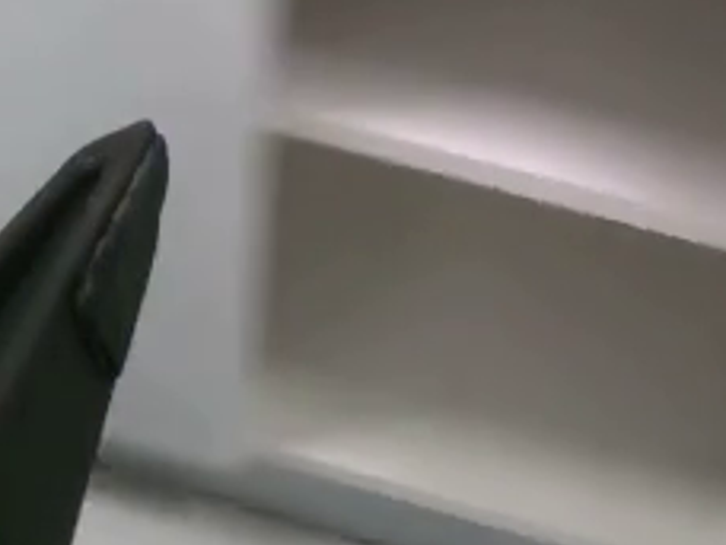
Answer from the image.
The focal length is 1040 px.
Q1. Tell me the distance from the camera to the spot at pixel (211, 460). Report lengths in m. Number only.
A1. 0.784

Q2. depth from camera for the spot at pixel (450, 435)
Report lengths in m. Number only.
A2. 0.763

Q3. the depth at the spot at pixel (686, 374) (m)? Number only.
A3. 0.797

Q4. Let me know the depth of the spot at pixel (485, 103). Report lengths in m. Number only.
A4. 0.597

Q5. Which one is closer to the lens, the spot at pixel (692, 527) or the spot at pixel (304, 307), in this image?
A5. spot at pixel (692, 527)

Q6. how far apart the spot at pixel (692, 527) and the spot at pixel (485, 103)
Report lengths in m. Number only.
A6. 0.341

